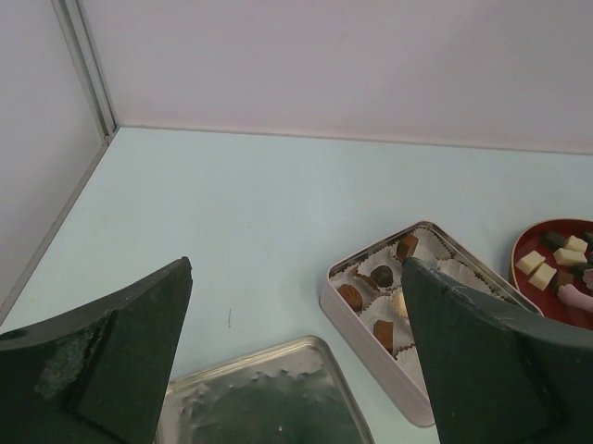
does the camera sit more than 17 inches from the point at 333,218
yes

how far behind the point at 132,306, depth-wise, is the point at 220,92, in inches? Leave out the unit.
21.5

whats closer to the camera the point at 94,186 or the point at 138,356
point at 138,356

please estimate depth for the point at 161,301
I need it in inches. Leave out the unit.
4.7

The point at 132,370 — depth, in inches? Leave out the unit.
3.9

In the actual world, the point at 132,306 is how far from the point at 132,370, in inches? Leave out the unit.
0.7

